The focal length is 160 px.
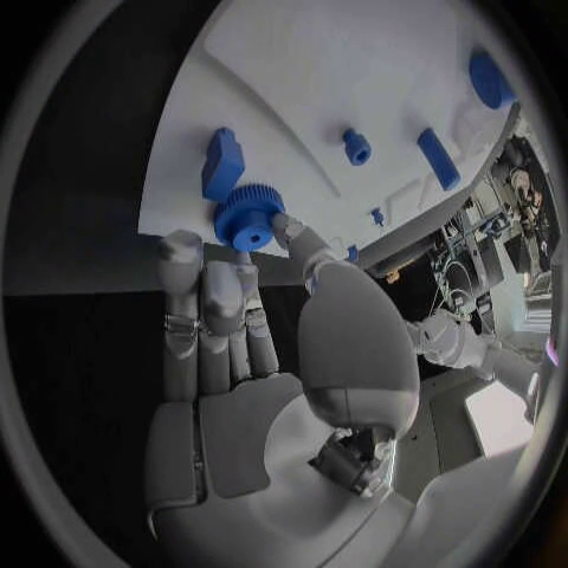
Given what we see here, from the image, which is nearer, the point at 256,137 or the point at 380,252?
the point at 256,137

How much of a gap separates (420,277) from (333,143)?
10.036 ft

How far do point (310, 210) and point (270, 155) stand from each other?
7.6 centimetres

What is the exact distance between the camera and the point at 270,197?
0.116 m

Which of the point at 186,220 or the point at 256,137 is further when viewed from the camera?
the point at 186,220

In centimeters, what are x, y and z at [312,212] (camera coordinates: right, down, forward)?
(3.5, -6.0, 15.9)

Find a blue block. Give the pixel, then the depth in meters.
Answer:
(220, 161), 0.055 meters

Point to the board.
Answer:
[331, 71]

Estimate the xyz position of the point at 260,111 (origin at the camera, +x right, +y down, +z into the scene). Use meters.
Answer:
(-0.009, -0.069, 0.062)

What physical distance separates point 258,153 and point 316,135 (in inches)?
1.38

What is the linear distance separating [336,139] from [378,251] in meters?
0.474

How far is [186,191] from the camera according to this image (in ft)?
0.292

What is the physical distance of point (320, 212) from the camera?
162 millimetres

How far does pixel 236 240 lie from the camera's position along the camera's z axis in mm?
125

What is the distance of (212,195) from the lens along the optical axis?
0.223ft

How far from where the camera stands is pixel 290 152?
89 millimetres

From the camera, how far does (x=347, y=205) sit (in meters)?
0.162

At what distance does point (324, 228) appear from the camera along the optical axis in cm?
20.0

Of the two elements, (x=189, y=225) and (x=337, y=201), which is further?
(x=337, y=201)

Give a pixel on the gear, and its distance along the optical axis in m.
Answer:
(249, 215), 0.116 m
